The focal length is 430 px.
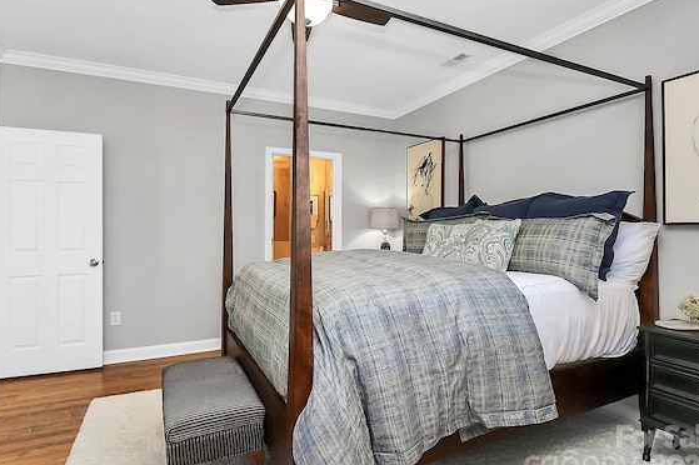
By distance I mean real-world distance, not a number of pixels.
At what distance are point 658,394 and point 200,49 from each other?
3.83 metres

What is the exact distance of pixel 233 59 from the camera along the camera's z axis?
370 cm

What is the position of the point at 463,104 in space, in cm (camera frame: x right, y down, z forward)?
(110, -124, 415)

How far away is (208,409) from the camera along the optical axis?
5.59 feet

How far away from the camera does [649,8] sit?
8.59ft

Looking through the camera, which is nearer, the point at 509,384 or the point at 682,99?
the point at 509,384

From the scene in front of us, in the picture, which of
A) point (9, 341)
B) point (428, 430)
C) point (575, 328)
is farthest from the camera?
point (9, 341)

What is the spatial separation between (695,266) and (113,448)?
332 centimetres

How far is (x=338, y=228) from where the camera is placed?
16.7 feet

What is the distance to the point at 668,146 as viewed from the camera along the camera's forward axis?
2475 mm

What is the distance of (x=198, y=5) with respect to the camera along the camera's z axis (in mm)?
2828

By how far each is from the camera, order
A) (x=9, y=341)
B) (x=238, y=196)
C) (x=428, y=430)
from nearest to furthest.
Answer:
(x=428, y=430) → (x=9, y=341) → (x=238, y=196)

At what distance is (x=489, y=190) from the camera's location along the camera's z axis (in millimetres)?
3822

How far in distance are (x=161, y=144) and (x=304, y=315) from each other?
3.27m

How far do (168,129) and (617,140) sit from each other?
147 inches

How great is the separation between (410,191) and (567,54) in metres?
2.17

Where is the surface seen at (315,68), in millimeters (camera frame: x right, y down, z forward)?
(-314, -1526, 3962)

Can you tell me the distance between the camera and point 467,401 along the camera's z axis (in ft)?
5.67

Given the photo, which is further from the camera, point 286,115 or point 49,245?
point 286,115

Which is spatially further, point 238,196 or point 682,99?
point 238,196

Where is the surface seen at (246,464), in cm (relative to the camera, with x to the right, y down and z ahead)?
(-50, 114, 209)

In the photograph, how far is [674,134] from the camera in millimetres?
2447

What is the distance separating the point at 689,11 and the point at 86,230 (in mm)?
4509
